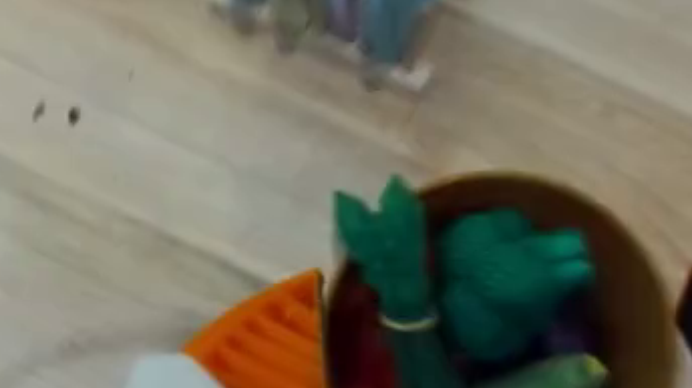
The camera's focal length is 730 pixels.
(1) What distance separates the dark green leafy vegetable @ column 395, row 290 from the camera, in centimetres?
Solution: 27.0 centimetres or so.
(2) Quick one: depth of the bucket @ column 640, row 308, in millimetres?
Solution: About 296 millimetres from the camera.
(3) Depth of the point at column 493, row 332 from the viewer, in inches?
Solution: Depth: 11.1 inches.
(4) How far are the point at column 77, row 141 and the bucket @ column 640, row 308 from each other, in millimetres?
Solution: Estimated: 290 millimetres.
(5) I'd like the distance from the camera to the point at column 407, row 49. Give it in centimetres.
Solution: It's roughly 37.0 centimetres from the lens.
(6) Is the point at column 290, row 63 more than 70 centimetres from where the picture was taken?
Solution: no
